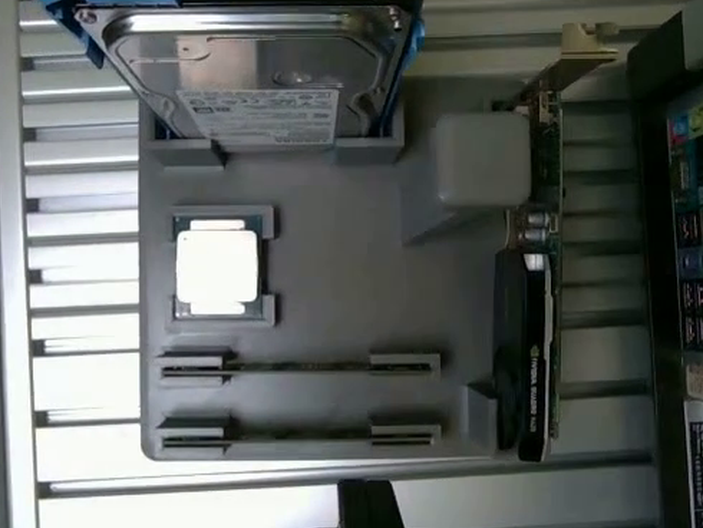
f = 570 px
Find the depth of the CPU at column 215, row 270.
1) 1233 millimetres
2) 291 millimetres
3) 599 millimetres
2
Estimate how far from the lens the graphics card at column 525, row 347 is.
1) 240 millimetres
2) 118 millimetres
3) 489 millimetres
1
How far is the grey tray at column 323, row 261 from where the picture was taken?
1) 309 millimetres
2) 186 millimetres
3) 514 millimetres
1
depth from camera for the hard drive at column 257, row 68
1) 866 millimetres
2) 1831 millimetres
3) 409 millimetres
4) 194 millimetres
4
